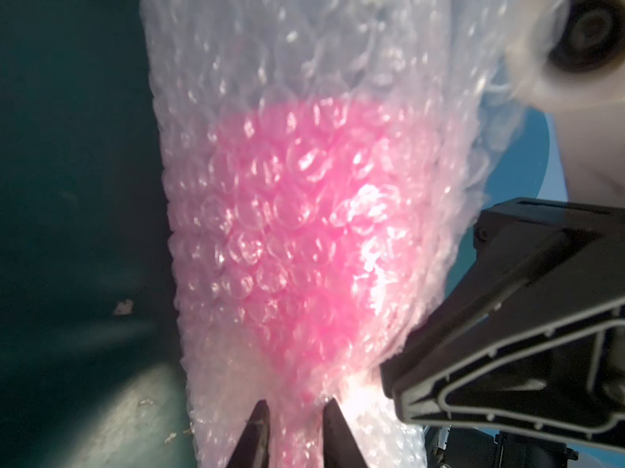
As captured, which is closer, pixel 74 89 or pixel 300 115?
pixel 300 115

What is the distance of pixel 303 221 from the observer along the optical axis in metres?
0.063

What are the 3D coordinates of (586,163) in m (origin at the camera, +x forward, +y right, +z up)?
(0.082, 0.080, 0.019)

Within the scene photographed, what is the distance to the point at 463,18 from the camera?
2.37 inches

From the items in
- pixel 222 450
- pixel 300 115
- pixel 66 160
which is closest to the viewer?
pixel 300 115

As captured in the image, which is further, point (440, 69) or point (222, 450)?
point (222, 450)

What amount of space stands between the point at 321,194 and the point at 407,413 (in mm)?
78

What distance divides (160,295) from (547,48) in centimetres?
13.7

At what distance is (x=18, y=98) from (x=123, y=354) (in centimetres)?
8.2

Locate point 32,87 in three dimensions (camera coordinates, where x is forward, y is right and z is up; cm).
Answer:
(7.4, -8.3, 4.0)

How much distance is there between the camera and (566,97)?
0.069 metres

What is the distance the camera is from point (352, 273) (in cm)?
6.7

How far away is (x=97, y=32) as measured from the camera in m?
0.085

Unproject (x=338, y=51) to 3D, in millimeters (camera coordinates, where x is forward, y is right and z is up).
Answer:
(55, 5, 35)

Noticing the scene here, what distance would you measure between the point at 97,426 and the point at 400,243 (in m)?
0.117

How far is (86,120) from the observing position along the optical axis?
0.083 metres

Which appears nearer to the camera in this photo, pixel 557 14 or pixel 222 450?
pixel 557 14

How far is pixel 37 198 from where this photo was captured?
75 millimetres

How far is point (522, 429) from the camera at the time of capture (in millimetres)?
83

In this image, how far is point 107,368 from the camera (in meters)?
0.088

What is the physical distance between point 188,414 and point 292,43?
13.3 cm

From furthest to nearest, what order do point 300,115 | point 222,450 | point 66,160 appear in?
point 222,450, point 66,160, point 300,115

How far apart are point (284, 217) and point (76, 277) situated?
0.246 ft
